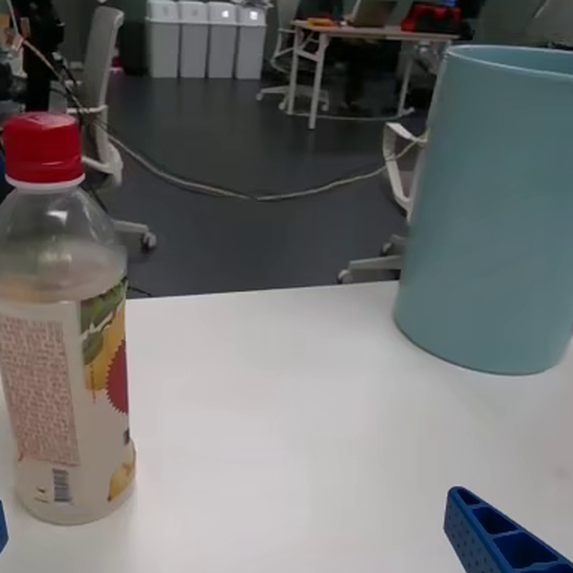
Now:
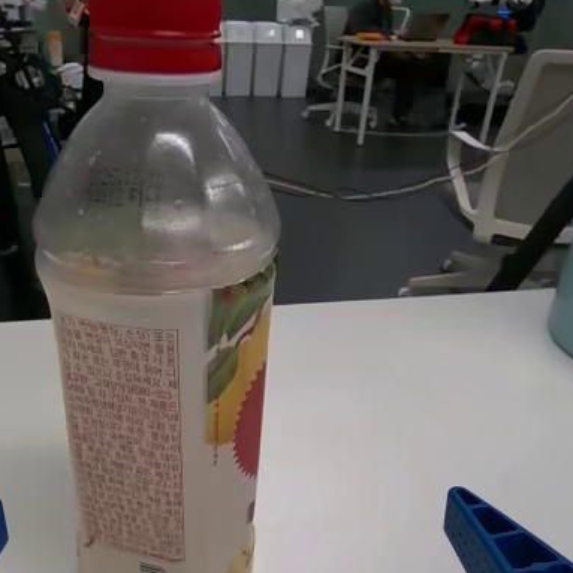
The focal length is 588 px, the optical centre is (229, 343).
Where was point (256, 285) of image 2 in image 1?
[108, 296]
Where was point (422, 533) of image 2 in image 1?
[257, 457]
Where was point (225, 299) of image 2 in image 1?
[88, 305]
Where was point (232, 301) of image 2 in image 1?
[93, 306]
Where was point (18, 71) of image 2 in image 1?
out of view
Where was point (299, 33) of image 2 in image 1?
[254, 15]
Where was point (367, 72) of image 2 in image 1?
[317, 57]
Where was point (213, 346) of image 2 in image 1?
[84, 331]
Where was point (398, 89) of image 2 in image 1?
[350, 72]
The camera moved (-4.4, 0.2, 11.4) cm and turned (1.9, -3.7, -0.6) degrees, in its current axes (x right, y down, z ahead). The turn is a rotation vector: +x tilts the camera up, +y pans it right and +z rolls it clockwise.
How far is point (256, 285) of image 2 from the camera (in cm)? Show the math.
In image 1: (108, 296)
Lens distortion: small
Corrected for the turn = (108, 296) rotated by (-1.9, 3.7, 0.6) degrees = (148, 315)
Parallax in x = 148 − 256 = -108 px
Pixels from centre = 148 − 229 = -81 px
Depth = (focal length × move right − pixels from centre × move ahead) / parallax = (588 × (-4.4) − (-81) × 11.4) / (-108) = (-2587.2 − (-923.4)) / (-108) = -1663.8 / (-108) = 15.4 cm
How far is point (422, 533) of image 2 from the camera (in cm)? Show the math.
In image 1: (257, 457)
Lens distortion: small
Corrected for the turn = (257, 457) rotated by (-1.9, 3.7, 0.6) degrees = (294, 479)
Parallax in x = 294 − 422 = -128 px
Pixels from centre = 294 − 229 = 65 px
Depth = (focal length × move right − pixels from centre × move ahead) / parallax = (588 × (-4.4) − 65 × 11.4) / (-128) = (-2587.2 − 741) / (-128) = -3328.2 / (-128) = 26.0 cm
